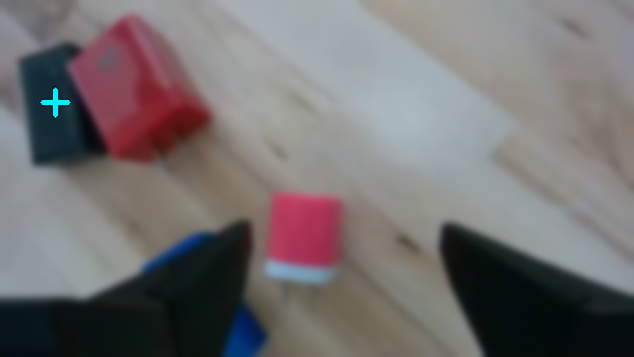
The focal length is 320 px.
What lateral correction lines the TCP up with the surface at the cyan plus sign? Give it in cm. Left: 15.2 centimeters.
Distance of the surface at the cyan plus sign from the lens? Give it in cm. 17.3 centimeters.
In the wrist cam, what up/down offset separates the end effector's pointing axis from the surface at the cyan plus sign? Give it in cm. Up: 3.5 centimeters.
